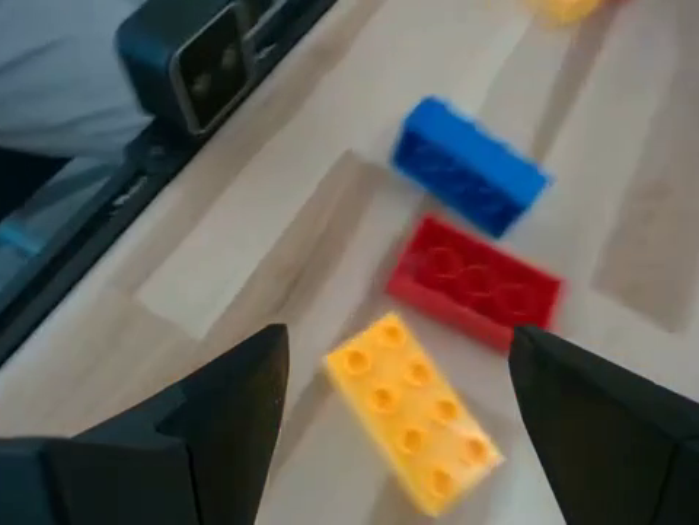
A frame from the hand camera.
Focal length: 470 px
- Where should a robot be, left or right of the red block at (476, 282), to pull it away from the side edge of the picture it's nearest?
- left
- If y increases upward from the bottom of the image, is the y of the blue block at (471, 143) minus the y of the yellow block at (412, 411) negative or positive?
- positive
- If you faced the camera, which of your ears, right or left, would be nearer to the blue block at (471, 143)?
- left
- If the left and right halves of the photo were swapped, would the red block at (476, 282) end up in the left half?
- yes
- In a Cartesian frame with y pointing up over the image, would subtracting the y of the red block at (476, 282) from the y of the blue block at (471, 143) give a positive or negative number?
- positive
